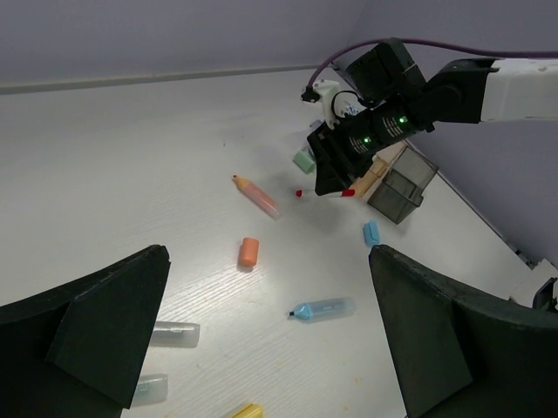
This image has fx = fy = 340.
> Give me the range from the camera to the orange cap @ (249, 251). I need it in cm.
47.8cm.
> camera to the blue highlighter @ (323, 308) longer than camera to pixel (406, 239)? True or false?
False.
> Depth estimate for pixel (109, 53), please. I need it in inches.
23.7in.
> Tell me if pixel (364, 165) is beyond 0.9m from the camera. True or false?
False.
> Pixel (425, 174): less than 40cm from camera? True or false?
False.
